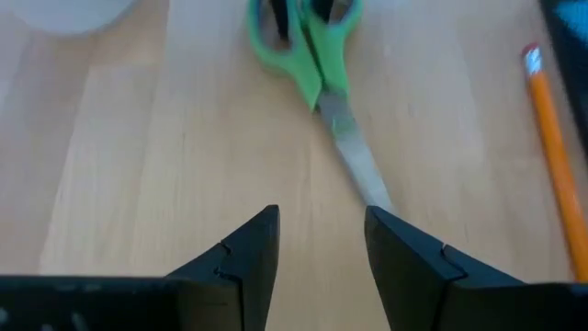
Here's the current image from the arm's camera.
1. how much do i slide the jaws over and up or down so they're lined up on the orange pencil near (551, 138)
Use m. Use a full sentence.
Move 0.124 m to the right and 0.017 m up to align with the orange pencil near (551, 138).
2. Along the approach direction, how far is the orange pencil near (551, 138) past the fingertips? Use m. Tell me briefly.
Something like 0.055 m.
